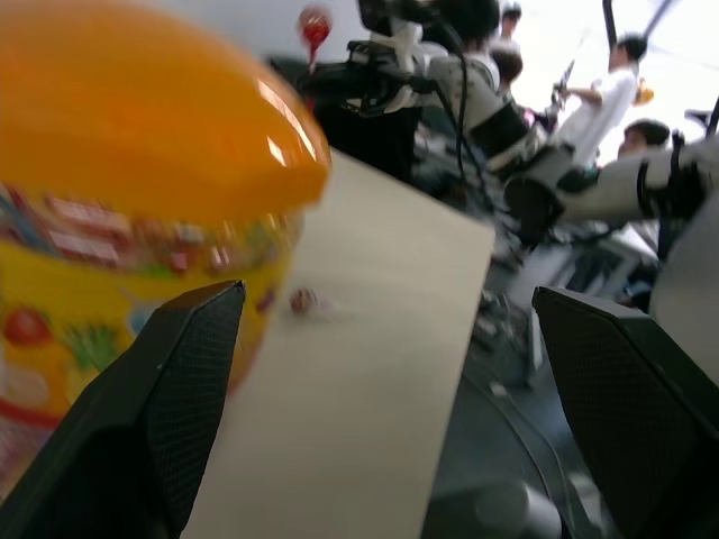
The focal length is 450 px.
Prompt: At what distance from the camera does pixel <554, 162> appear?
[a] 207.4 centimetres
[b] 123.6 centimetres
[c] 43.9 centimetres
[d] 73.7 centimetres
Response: [c] 43.9 centimetres

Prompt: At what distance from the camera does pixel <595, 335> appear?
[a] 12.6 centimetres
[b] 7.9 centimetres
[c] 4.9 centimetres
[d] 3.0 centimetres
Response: [b] 7.9 centimetres

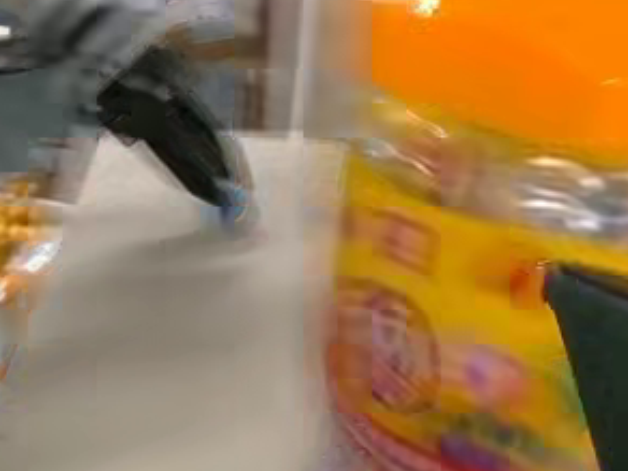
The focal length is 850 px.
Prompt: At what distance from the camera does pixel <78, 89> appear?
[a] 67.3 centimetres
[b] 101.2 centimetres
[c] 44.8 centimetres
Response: [c] 44.8 centimetres

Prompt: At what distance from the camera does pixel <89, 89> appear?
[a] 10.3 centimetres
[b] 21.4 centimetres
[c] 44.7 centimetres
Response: [c] 44.7 centimetres

